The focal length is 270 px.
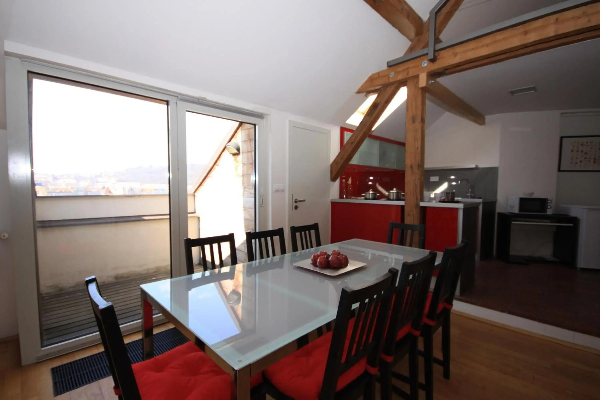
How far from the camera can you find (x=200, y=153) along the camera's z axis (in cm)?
342

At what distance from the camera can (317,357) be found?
1.25m

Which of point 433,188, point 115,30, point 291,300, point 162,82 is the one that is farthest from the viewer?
point 433,188

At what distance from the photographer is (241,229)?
3539 millimetres

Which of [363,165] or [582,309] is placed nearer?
[582,309]

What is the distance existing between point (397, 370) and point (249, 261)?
1305mm

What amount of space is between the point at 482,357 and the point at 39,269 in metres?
3.45

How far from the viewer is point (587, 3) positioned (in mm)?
2115

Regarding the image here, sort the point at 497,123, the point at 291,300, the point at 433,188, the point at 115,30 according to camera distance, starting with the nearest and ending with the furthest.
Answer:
1. the point at 291,300
2. the point at 115,30
3. the point at 497,123
4. the point at 433,188

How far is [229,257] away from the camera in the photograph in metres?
3.45

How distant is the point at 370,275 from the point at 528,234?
14.3 ft

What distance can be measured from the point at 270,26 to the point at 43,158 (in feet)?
6.88

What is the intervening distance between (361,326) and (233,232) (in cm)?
274

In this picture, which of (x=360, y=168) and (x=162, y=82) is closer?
(x=162, y=82)

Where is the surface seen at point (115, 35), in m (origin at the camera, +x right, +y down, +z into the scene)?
(-1.35, -1.20, 1.98)

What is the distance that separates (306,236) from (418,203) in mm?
1472

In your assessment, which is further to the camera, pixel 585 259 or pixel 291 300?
pixel 585 259

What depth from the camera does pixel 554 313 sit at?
2479mm

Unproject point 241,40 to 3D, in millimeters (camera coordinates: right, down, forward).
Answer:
(-514, -1414, 2400)

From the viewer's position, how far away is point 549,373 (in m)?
1.90

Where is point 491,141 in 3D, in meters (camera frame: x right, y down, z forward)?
(3.44, -1.05, 4.86)

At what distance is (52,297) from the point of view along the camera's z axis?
230 cm

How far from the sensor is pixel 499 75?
3.49m
